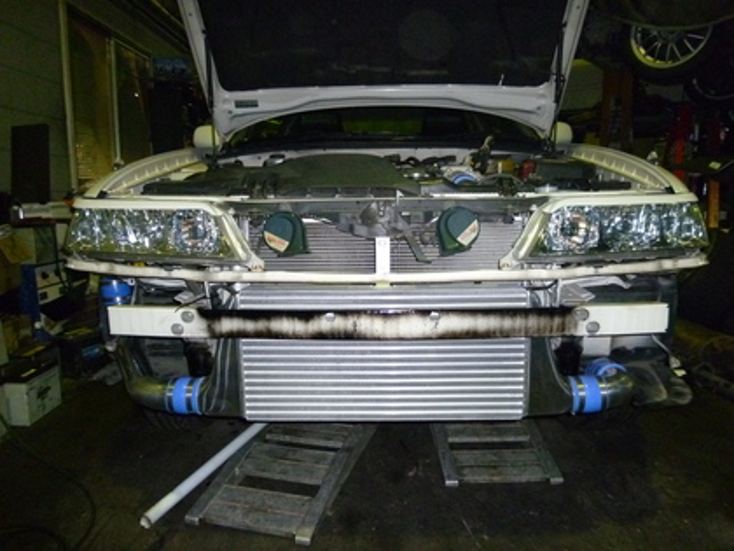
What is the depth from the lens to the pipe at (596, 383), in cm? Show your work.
Opposite edges: (569, 386), (632, 386)
True span across the view ≈ 14.7 cm
Apparent span = 632 - 569 = 63 px
Focal length ≈ 510 px
Depth = focal length × true span / apparent span = 510 × 14.7 / 63 = 119.0 cm
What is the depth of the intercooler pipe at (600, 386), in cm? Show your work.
Opposite edges: (569, 385), (633, 385)
True span across the view ≈ 14.9 cm
Apparent span = 633 - 569 = 64 px
Depth = focal length × true span / apparent span = 510 × 14.9 / 64 = 118.7 cm
